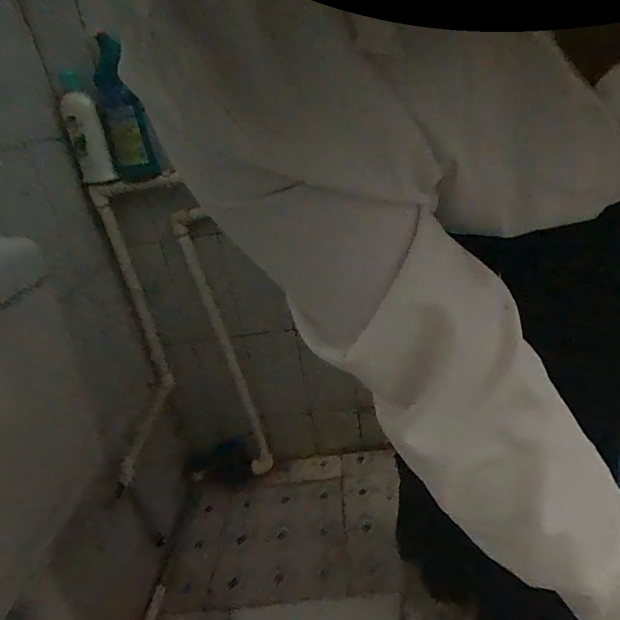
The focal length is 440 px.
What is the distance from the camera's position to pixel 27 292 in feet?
1.723

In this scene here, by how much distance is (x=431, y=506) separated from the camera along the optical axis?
93.3 centimetres

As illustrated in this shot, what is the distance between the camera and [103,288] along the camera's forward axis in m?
0.827

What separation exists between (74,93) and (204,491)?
0.952m

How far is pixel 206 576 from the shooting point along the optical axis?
0.967m

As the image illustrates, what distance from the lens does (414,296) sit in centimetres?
22.9

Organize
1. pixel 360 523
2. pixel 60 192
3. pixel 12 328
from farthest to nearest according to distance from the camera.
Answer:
pixel 360 523 → pixel 60 192 → pixel 12 328

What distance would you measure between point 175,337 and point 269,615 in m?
0.614

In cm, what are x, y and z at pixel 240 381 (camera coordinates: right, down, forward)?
(-16.9, 17.5, 107.6)

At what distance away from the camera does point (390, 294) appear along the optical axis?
0.229 meters

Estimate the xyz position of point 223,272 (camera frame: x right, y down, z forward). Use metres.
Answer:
(-0.196, -0.086, 1.001)

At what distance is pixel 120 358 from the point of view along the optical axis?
0.861 m

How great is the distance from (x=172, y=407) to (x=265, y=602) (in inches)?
18.32

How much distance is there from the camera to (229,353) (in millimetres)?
1042

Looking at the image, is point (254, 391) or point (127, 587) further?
point (254, 391)

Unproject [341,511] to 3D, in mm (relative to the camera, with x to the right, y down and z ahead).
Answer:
(74, 479, 1045)

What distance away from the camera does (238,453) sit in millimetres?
1277

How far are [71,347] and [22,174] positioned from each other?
0.273 m

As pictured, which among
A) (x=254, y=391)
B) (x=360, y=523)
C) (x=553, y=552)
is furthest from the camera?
(x=254, y=391)

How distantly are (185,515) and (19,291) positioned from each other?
31.39 inches

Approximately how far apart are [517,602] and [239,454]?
773mm

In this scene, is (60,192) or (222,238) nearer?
(60,192)

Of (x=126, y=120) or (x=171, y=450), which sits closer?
(x=126, y=120)
